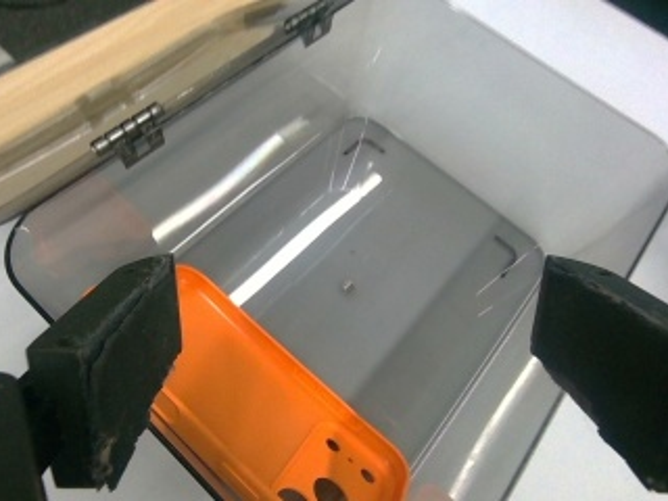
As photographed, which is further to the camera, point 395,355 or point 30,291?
point 395,355

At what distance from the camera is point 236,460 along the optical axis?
0.208 meters

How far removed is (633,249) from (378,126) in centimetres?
18.2

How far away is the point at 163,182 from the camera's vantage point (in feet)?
0.882

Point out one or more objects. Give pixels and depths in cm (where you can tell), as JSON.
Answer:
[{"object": "orange flat case", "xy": [261, 401], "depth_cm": 22.1}, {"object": "clear smoky plastic box", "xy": [502, 134]}]

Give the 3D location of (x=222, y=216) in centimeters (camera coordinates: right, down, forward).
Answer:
(-6.6, -2.0, 26.7)

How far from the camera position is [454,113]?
0.275 metres

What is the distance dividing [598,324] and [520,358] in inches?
7.77

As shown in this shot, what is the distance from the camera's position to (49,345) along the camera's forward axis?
2.43 inches

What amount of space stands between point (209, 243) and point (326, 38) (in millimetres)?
127

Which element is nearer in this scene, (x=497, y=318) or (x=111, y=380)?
(x=111, y=380)

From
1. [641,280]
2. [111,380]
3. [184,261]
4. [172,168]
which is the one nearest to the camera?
[111,380]

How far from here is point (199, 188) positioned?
0.271 m

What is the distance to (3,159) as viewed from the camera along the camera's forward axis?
0.908ft

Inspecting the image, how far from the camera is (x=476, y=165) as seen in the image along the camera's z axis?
292 millimetres

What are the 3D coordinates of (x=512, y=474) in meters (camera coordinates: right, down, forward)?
(0.091, 0.114, 0.233)

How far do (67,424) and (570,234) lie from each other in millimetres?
281

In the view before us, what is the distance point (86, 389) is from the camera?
62mm
